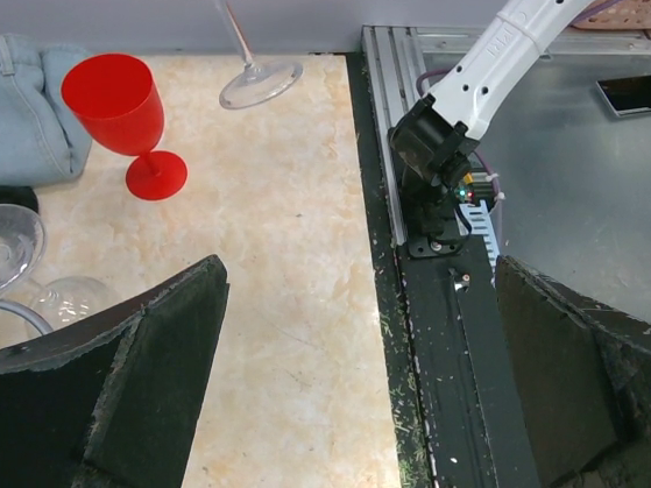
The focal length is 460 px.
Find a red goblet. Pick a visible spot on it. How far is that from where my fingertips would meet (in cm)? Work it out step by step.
Where the fingertips would meet: at (361, 267), depth ~ 14.9 cm
Red goblet: at (111, 92), depth ~ 46.7 cm
Forward = object depth - fingertip depth = 46.7 - 14.9 = 31.8 cm
Right of the fingertips ~ -25.7 cm
Down from the fingertips ~ -14.0 cm
Straight-line distance = sqrt(forward**2 + right**2 + down**2) = sqrt(31.8**2 + (-25.7)**2 + (-14.0)**2) = 43.2 cm
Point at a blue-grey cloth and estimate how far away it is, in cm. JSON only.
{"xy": [35, 143], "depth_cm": 53.3}
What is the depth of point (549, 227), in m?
0.597
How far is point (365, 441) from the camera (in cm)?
45.7
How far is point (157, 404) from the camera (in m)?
0.099
